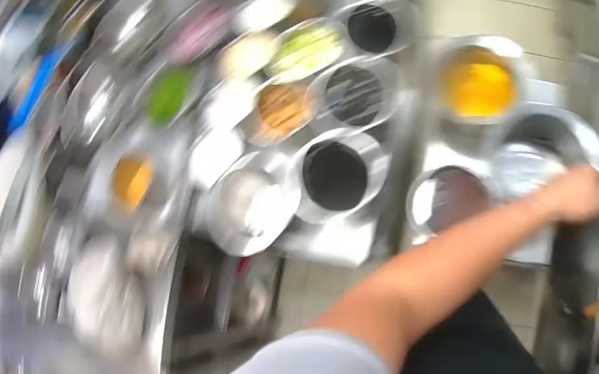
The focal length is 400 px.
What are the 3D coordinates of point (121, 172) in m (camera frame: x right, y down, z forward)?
(-0.422, -0.036, 0.871)

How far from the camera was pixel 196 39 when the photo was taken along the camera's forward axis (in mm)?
905

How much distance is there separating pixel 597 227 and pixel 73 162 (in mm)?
1292

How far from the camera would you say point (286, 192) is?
2.481 ft

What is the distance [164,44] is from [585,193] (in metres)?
0.949

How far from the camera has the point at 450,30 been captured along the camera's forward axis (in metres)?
1.522

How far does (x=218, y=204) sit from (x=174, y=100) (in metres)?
0.298

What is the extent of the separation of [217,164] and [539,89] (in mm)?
852

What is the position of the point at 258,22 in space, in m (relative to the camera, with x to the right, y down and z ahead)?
(-0.109, -0.371, 0.861)

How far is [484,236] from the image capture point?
416 mm

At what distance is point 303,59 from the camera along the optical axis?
0.815 metres

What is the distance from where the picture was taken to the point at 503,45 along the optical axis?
831mm

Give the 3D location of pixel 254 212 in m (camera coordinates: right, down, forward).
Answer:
(-0.094, 0.051, 0.823)

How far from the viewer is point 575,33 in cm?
127.5

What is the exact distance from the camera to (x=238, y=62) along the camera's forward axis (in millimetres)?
867

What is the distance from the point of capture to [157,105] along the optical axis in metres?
0.902
